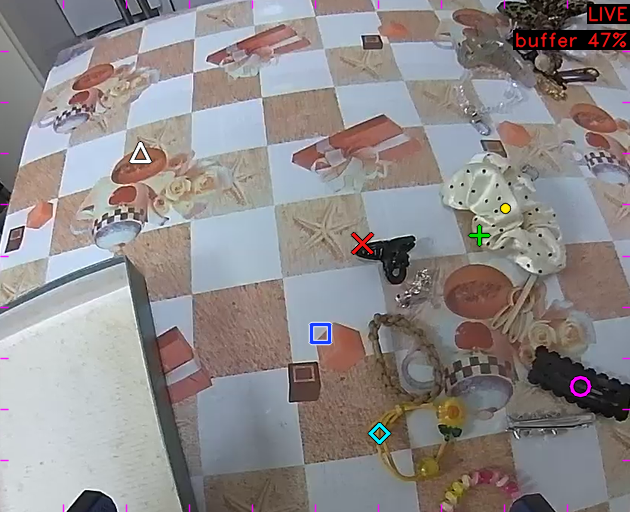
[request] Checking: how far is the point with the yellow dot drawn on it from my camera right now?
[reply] I'd say 28.9cm.
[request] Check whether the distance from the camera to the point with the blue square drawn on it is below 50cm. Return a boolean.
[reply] True
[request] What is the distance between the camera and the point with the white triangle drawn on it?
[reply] Somewhere near 40.1cm.
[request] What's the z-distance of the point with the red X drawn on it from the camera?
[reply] The camera is 31.8cm from the point with the red X drawn on it.
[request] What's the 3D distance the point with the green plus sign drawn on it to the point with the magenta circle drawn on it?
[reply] About 12.4cm, straight-line.
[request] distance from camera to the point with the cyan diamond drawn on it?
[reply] 26.3cm from the camera.
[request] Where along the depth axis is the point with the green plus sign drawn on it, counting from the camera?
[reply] Roughly 31.1cm from the viewpoint.
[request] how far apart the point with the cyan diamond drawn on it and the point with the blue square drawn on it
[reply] That's roughly 7.7cm.
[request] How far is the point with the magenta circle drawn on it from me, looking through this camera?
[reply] Its depth is about 26.5cm.
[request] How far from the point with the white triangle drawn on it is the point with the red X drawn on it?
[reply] Just about 22.6cm.
